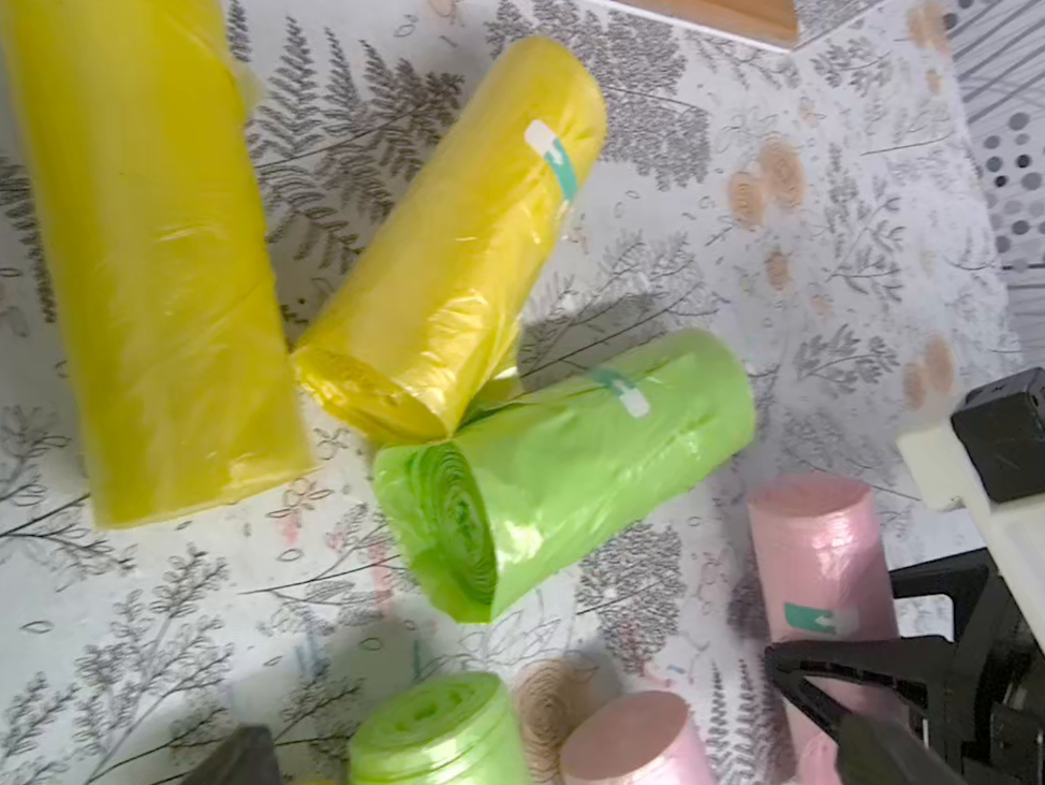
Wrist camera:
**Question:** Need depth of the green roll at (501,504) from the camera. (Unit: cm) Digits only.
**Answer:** 20.5

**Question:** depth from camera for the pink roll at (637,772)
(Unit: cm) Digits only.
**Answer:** 23.6

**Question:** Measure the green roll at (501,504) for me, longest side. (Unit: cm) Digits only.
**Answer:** 14.0

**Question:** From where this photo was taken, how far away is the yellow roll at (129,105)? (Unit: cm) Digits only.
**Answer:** 16.8

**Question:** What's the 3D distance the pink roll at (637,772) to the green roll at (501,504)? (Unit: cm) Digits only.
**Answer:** 10.3

